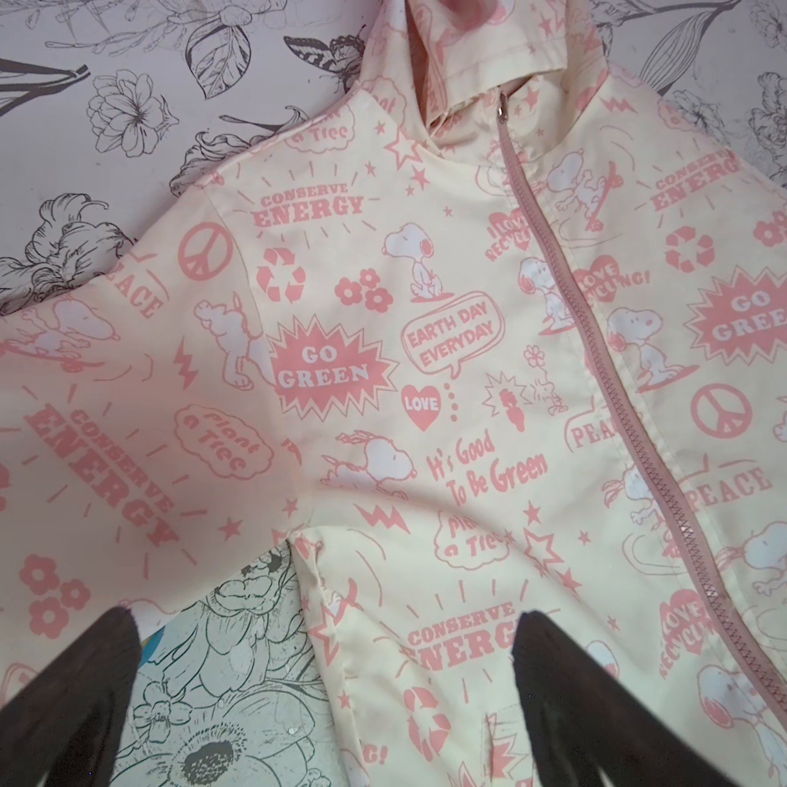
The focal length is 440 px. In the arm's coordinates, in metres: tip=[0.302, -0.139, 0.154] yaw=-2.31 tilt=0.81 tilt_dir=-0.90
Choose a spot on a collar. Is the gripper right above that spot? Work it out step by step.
Collar: pixel (448, 50)
Where the gripper would land: (286, 582)
Gap right in the picture ≈ 0.084 m
Gap up in the picture ≈ 0.276 m
Picture right, in the arm's axes = (cos(yaw), sin(yaw)) = (cos(-2.31), sin(-2.31)) = (-0.674, -0.739)
Picture up, in the arm's axes = (-sin(yaw), cos(yaw)) = (0.739, -0.674)
Move = gap right · picture right + gap up · picture up = 0.084 · (-0.674, -0.739) + 0.276 · (0.739, -0.674) = (0.147, -0.248) m
Goal = tip + move = (0.302, -0.139) + (0.147, -0.248) = (0.449, -0.387) m
Distance to move = √(0.147² + (-0.248)²) = 0.288 m
Lined up (within 0.02 m)? 0.288 ≥ 0.02, so no
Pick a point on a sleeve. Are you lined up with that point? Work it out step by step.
Sleeve: pixel (32, 471)
Where the gripper would land: (286, 582)
Gap right in the picture ≈ -0.103 m
Gap up in the picture ≈ 0.044 m
Picture right, in the arm's axes = (cos(yaw), sin(yaw)) = (cos(-2.31), sin(-2.31)) = (-0.674, -0.739)
Picture up, in the arm's axes = (-sin(yaw), cos(yaw)) = (0.739, -0.674)
Move = gap right · picture right + gap up · picture up = -0.103 · (-0.674, -0.739) + 0.044 · (0.739, -0.674) = (0.102, 0.046) m
Goal = tip + move = (0.302, -0.139) + (0.102, 0.046) = (0.404, -0.093) m
Distance to move = √(0.102² + 0.046²) = 0.112 m
Lined up (within 0.02 m)? 0.112 ≥ 0.02, so no
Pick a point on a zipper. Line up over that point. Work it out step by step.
Zipper: pixel (758, 667)
Where the gripper would land: (286, 582)
Gap right in the picture ≈ 0.266 m
Gap up in the picture ≈ -0.047 m
Picture right, in the arm's axes = (cos(yaw), sin(yaw)) = (cos(-2.31), sin(-2.31)) = (-0.674, -0.739)
Picture up, in the arm's axes = (-sin(yaw), cos(yaw)) = (0.739, -0.674)
Move = gap right · picture right + gap up · picture up = 0.266 · (-0.674, -0.739) + (-0.047) · (0.739, -0.674) = (-0.214, -0.165) m
Goal = tip + move = (0.302, -0.139) + (-0.214, -0.165) = (0.088, -0.304) m
Distance to move = √((-0.214)² + (-0.165)²) = 0.270 m
Lined up to begin with (within 0.02 m)? 0.270 ≥ 0.02, so no
